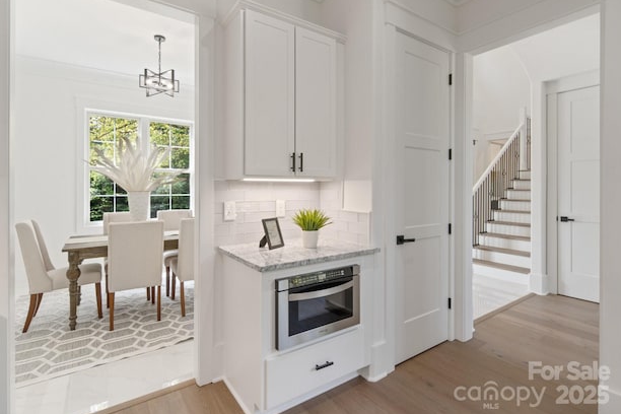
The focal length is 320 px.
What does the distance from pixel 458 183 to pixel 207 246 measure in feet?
6.96

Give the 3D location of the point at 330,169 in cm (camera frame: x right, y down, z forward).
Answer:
(15, -27, 238)

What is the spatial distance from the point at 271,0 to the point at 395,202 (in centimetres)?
177

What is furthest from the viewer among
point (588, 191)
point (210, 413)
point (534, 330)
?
point (588, 191)

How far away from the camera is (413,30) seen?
2458 mm

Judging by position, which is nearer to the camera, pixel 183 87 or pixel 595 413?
pixel 595 413

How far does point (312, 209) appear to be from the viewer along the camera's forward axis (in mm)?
2661

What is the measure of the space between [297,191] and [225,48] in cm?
114

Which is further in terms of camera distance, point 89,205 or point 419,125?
point 89,205

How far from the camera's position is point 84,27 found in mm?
3440

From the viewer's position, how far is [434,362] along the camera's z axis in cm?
248

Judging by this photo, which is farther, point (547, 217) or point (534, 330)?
point (547, 217)

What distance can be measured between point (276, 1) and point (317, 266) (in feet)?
6.53

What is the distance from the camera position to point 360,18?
2299 mm

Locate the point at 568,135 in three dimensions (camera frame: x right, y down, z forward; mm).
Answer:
(3060, -848, 3839)

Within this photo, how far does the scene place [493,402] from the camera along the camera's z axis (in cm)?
202

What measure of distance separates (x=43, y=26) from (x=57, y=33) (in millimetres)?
154

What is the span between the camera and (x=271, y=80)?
2086 millimetres

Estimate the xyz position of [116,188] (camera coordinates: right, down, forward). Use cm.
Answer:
(-306, -29, 506)

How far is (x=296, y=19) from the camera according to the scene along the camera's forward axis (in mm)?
2156

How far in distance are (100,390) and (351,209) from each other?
2.08 metres

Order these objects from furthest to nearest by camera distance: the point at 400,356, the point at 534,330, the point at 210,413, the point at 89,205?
1. the point at 89,205
2. the point at 534,330
3. the point at 400,356
4. the point at 210,413

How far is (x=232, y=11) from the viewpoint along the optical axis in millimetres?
2036
